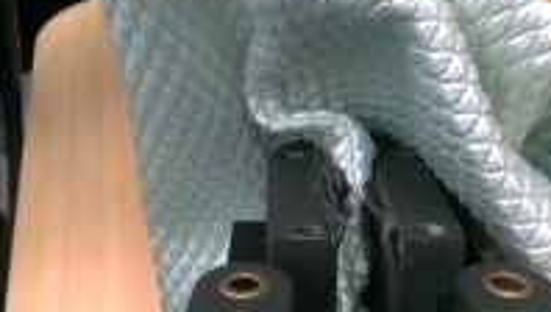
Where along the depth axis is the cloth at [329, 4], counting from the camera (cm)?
Approx. 8.1 centimetres

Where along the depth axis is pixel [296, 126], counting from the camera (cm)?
Approx. 9.4 centimetres

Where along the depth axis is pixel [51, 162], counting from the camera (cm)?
Approx. 31.1 centimetres

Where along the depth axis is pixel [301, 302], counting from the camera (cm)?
Approx. 7.9 centimetres

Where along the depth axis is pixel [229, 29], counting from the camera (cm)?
Approx. 8.8 centimetres

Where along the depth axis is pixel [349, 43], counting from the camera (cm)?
Approx. 8.5 centimetres

